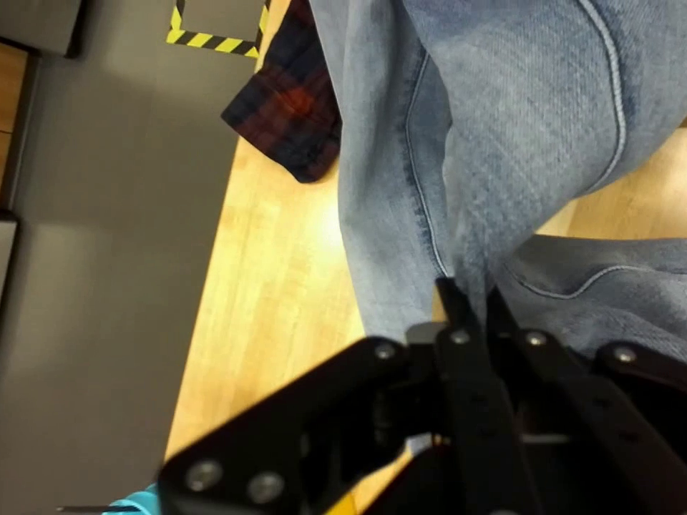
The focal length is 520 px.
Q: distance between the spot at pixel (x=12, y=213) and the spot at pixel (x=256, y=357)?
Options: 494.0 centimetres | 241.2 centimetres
241.2 centimetres
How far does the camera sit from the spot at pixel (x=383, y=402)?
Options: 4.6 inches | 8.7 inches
4.6 inches
